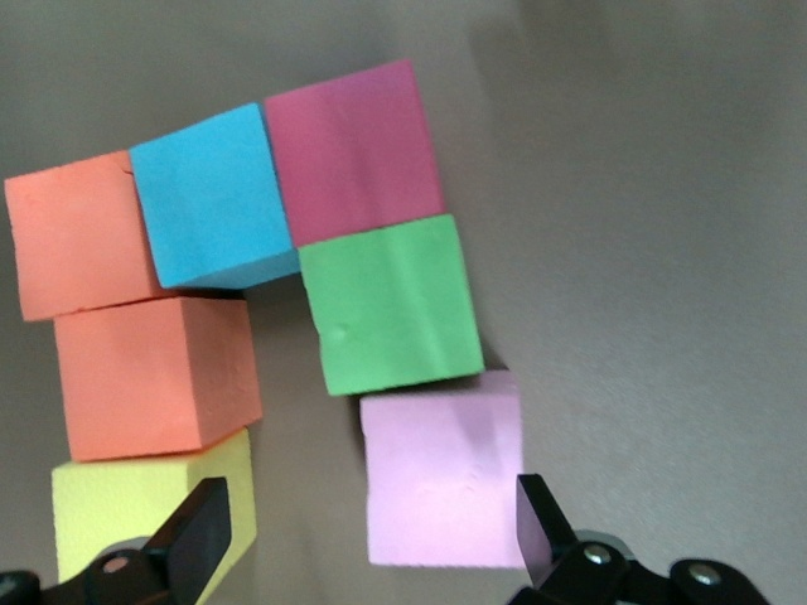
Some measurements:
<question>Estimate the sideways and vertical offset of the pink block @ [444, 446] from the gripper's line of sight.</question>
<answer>right: 1 inch, then up: 0 inches</answer>
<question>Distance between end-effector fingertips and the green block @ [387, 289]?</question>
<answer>3 inches</answer>
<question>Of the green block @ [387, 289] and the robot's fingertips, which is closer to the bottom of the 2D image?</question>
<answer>the robot's fingertips</answer>
